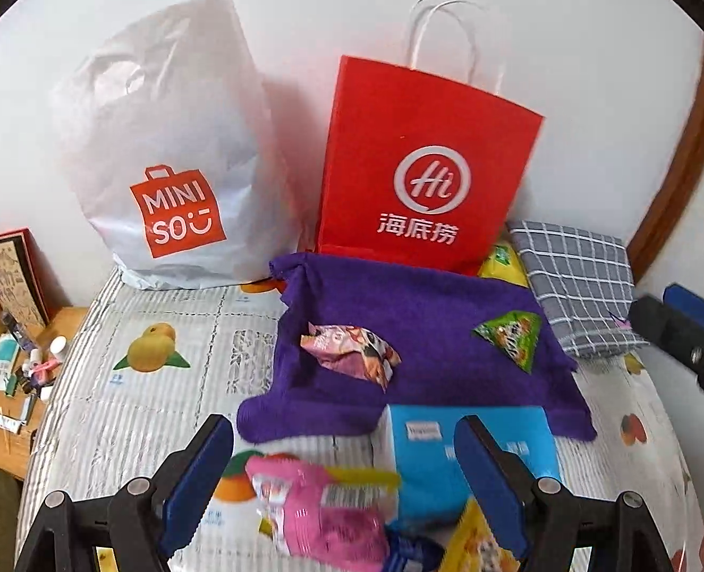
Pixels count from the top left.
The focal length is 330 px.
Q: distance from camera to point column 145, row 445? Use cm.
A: 21 cm
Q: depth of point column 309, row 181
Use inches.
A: 17 in
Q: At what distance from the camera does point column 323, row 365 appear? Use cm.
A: 31 cm
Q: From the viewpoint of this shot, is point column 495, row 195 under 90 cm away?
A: yes
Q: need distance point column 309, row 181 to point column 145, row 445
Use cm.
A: 37 cm
